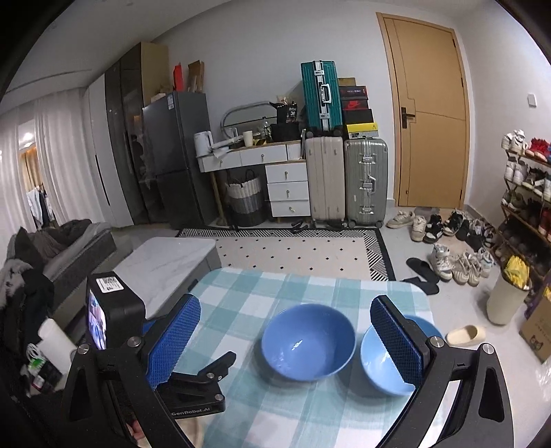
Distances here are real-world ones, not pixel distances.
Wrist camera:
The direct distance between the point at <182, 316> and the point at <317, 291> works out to 50 cm.
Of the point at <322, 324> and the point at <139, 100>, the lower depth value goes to the point at <322, 324>.
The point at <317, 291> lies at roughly 56 cm from the camera.
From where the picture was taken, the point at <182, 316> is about 9 cm away.
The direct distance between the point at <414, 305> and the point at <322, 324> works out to 26 cm.
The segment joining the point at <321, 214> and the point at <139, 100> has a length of 233 cm.
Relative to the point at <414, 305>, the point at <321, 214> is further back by 133 cm.
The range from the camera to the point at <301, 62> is 150 cm.
